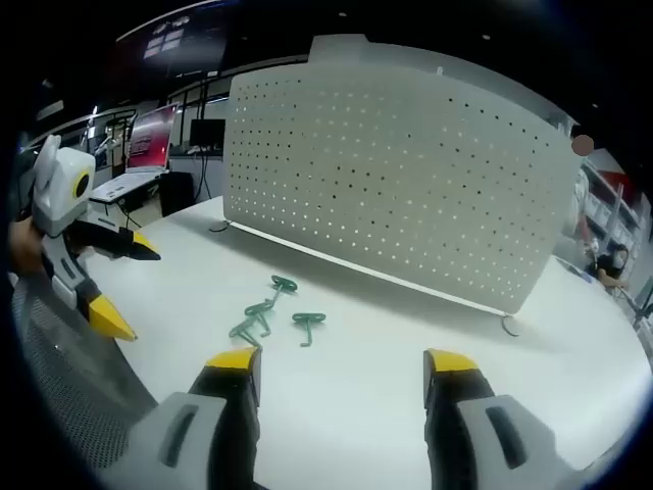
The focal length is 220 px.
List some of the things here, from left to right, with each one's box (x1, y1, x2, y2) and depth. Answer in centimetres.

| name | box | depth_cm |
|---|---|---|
| black monitor | [190, 119, 225, 148] | 211.3 |
| white pegboard | [224, 64, 581, 312] | 28.9 |
| green metal hook | [229, 316, 261, 347] | 23.8 |
| green metal hook | [244, 299, 273, 337] | 26.6 |
| green metal hook | [269, 276, 298, 306] | 32.7 |
| green metal hook | [292, 313, 326, 347] | 27.7 |

